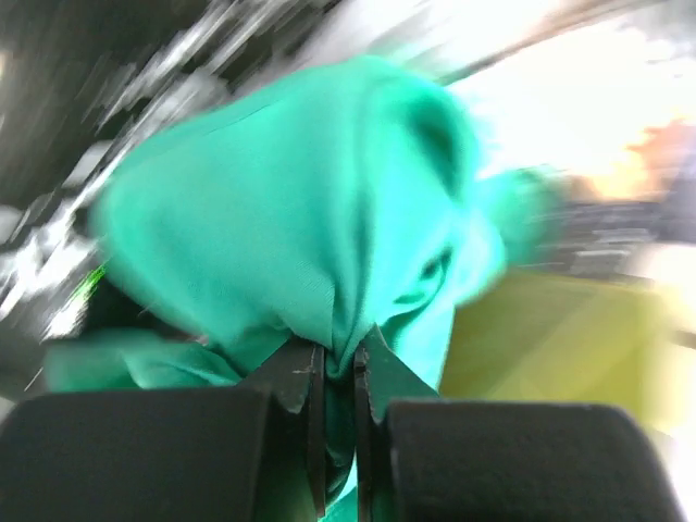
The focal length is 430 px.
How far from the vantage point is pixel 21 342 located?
0.23 metres

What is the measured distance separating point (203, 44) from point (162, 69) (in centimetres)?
3.0

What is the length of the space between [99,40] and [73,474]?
0.26m

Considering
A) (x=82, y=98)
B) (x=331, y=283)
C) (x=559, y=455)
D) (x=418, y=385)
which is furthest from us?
(x=82, y=98)

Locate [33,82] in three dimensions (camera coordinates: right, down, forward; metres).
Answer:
(-0.159, -0.092, 0.211)

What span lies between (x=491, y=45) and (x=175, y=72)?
0.21 m

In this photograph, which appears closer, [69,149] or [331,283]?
[331,283]

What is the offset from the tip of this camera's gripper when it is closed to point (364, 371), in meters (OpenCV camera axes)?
(0.005, 0.003, -0.059)

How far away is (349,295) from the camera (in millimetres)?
106

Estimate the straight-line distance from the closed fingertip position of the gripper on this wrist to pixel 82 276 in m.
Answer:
0.18

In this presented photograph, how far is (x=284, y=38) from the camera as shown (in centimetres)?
28.0

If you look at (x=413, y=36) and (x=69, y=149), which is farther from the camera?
(x=413, y=36)

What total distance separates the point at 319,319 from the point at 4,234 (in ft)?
0.68

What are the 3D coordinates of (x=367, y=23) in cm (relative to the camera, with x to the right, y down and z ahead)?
(1.1, -14.9, 26.0)

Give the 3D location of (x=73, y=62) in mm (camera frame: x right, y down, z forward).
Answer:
(-144, -106, 218)

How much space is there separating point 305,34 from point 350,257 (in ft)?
0.74

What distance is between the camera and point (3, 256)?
0.715ft

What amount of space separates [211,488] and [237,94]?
274mm

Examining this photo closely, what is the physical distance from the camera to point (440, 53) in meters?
0.29

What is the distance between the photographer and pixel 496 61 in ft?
0.99

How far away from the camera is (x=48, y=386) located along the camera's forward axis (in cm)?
24.5

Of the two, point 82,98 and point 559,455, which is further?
point 82,98

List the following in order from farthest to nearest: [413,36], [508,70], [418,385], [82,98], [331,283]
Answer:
1. [508,70]
2. [413,36]
3. [82,98]
4. [331,283]
5. [418,385]

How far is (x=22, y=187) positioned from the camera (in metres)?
0.22

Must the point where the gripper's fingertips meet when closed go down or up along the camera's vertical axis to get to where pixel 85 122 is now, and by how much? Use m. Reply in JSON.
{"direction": "up", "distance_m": 0.096}

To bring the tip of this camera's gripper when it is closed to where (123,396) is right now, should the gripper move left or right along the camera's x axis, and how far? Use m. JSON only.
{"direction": "left", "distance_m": 0.016}

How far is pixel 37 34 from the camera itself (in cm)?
20.8
